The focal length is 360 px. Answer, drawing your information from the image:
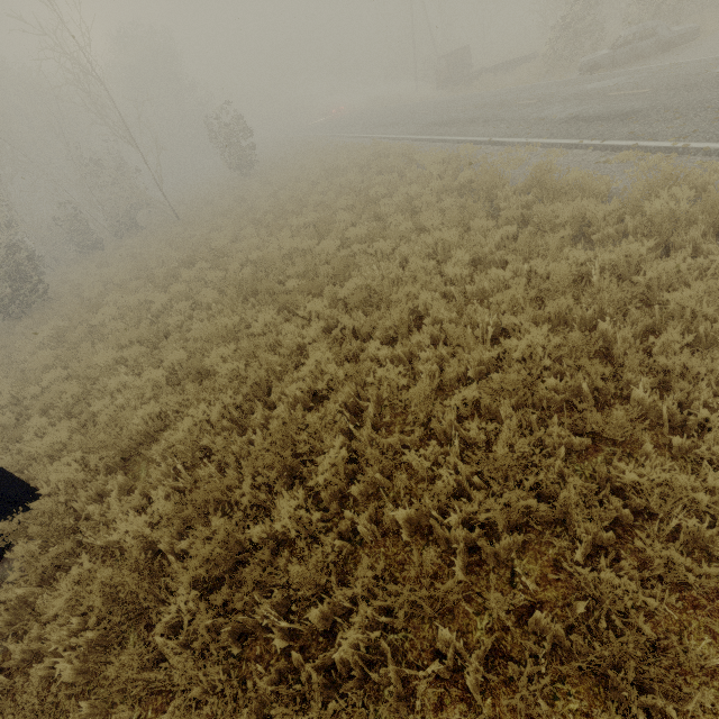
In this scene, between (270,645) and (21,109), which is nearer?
(270,645)

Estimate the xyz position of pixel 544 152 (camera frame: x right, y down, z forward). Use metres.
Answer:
(5.52, -6.19, 10.74)

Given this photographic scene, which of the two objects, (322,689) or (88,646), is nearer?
(322,689)

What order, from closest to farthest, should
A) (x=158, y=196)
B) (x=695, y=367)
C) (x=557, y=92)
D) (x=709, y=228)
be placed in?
(x=695, y=367) → (x=709, y=228) → (x=557, y=92) → (x=158, y=196)

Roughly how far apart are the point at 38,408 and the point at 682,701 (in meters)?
10.7

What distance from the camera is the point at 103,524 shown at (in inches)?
200

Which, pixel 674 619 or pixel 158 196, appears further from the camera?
pixel 158 196

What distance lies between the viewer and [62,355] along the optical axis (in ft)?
31.5

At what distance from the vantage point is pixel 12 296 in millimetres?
14531

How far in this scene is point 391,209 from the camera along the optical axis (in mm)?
10625

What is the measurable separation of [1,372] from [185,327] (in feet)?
20.5

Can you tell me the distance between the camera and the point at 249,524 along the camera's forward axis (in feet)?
13.3

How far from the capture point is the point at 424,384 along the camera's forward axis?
4.74 metres

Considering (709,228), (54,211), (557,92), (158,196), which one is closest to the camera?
(709,228)

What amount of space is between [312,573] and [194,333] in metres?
6.63

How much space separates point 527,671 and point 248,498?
2.96 metres

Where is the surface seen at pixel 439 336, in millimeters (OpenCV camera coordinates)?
(1278, -366, 5719)

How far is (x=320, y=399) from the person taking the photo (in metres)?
5.78

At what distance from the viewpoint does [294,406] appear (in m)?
5.64

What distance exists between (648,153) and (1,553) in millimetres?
14354

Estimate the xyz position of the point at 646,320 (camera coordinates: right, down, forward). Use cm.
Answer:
(342, -46, 428)

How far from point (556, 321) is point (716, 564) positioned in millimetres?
3164
